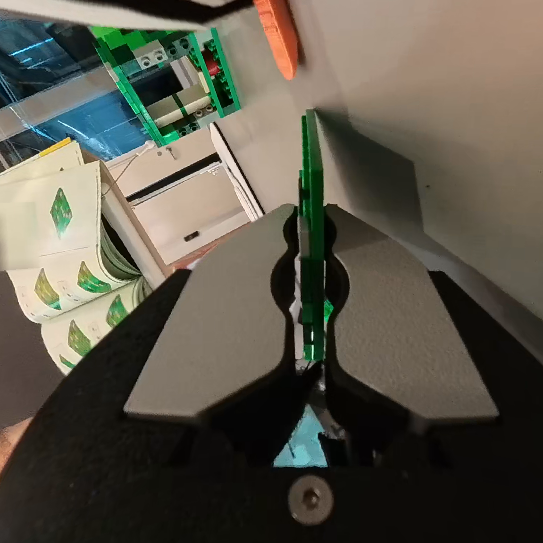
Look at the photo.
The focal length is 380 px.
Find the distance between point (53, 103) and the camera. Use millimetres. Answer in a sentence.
From the viewpoint of this photo, point (53, 103) is 3610 millimetres away.
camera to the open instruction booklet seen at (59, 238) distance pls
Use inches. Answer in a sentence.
Relative to the camera, the open instruction booklet seen at (59, 238) sits at a depth of 19.1 inches.
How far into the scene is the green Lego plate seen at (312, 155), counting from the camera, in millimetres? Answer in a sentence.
The camera is separated from the green Lego plate seen at (312, 155) by 98 millimetres.
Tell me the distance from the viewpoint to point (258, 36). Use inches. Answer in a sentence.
The camera is separated from point (258, 36) by 6.0 inches.
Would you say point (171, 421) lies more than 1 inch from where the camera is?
Yes.
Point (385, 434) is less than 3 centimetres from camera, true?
No.
